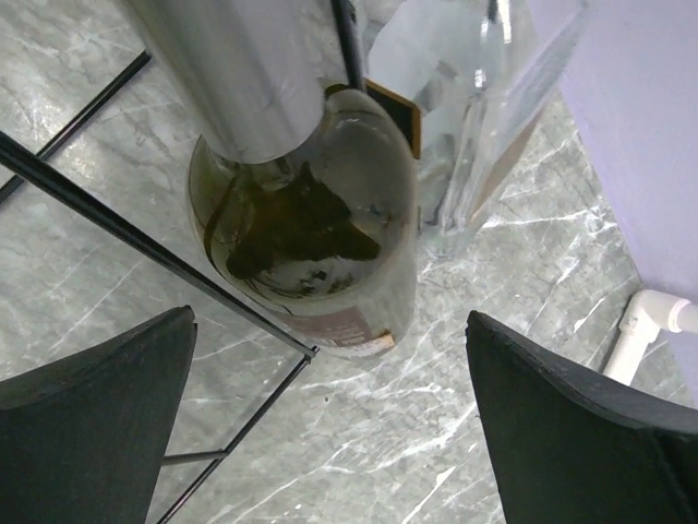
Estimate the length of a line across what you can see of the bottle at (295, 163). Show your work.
True span ≈ 6.5 cm
Edge pixels: (188, 197), (398, 131)
Span in pixels = √((398 - 188)² + (197 - 131)²) = 220 px
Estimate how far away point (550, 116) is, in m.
0.39
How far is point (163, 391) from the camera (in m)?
0.12
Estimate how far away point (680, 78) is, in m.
0.31
